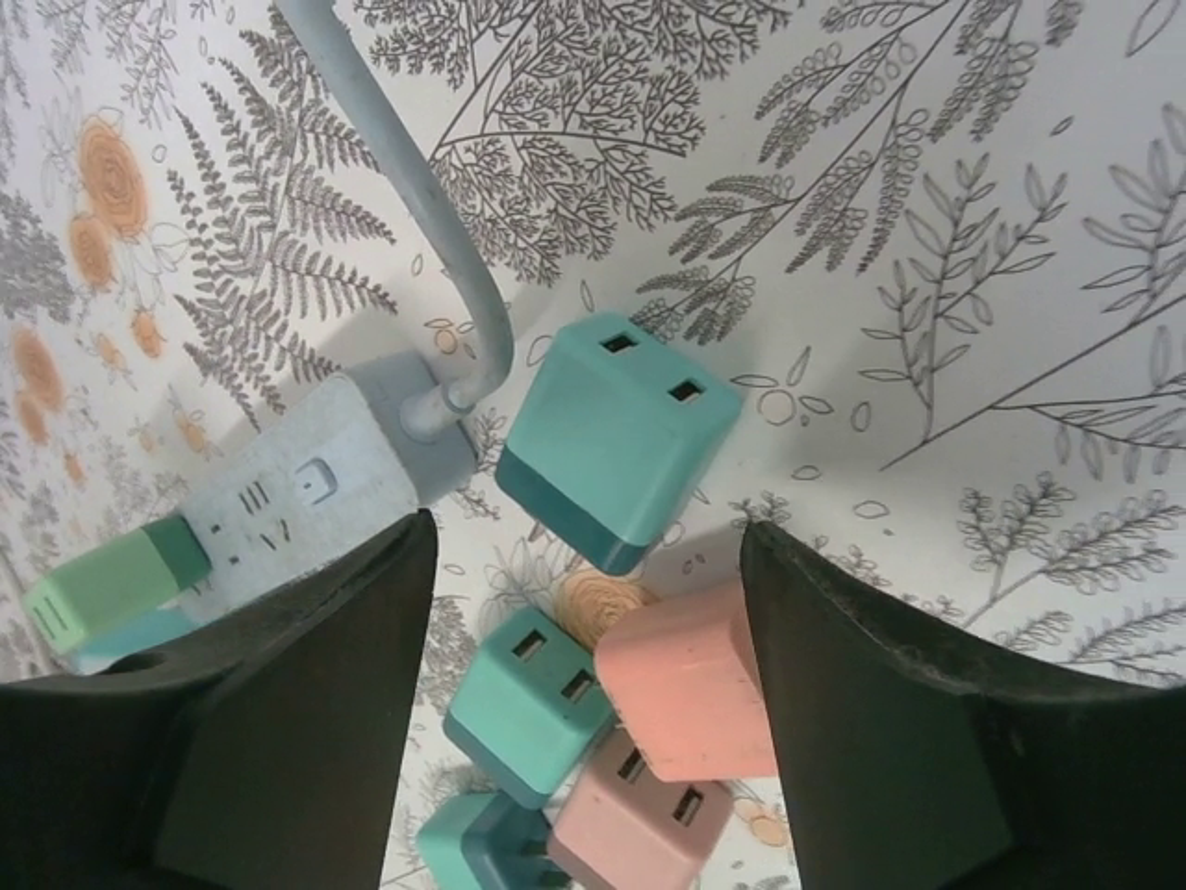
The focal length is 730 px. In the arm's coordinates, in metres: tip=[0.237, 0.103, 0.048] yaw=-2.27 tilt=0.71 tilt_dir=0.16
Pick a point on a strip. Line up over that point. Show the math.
Strip: at (297, 486)
Where the gripper would land: (613, 516)
Error right in the picture: about -0.104 m
Error up in the picture: about -0.021 m, ignoring height (the point only appears above the landing spot because of the viewpoint)
Picture right, in the arm's axes = (cos(yaw), sin(yaw)) = (cos(-2.27), sin(-2.27)) = (-0.644, -0.765)
Picture up, in the arm's axes = (-sin(yaw), cos(yaw)) = (0.765, -0.644)
Move = error right * picture right + error up * picture up = -0.104 * (-0.644, -0.765) + (-0.021) * (0.765, -0.644) = (0.051, 0.093) m
Target = tip + move = (0.237, 0.103) + (0.051, 0.093) = (0.288, 0.196) m
Length of the move = sqrt(0.051^2 + 0.093^2) = 0.106 m
Lined up to begin with (within 0.02 m)? 0.106 >= 0.02, so no
